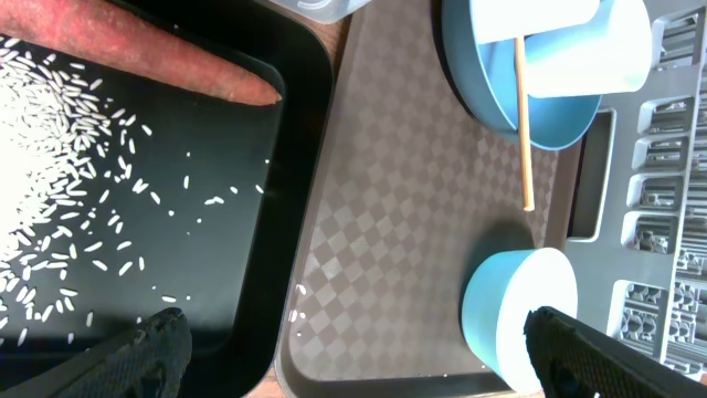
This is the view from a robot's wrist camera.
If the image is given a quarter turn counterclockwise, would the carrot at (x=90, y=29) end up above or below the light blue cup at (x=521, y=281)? below
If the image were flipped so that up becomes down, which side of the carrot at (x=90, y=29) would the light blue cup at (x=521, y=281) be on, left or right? right
